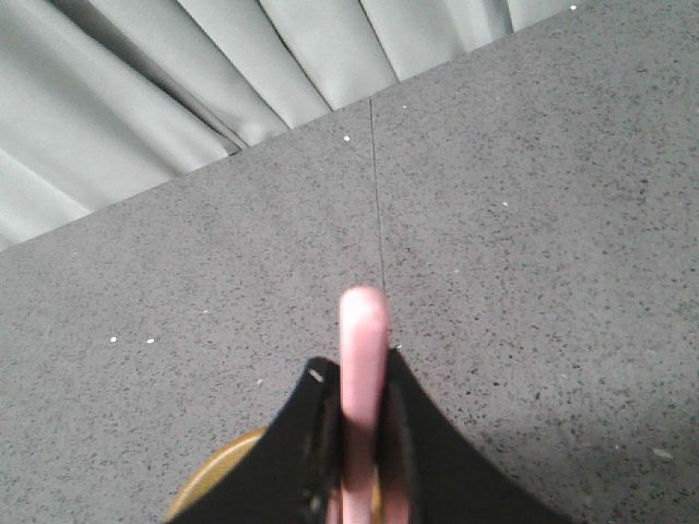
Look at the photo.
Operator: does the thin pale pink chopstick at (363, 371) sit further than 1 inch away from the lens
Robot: Yes
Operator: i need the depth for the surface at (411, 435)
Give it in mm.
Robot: 81
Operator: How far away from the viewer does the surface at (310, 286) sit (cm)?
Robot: 39.8
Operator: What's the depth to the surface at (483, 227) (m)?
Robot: 0.359
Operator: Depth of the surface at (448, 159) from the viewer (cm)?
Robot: 41.4
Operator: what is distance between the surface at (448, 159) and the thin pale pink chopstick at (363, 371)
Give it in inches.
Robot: 13.6
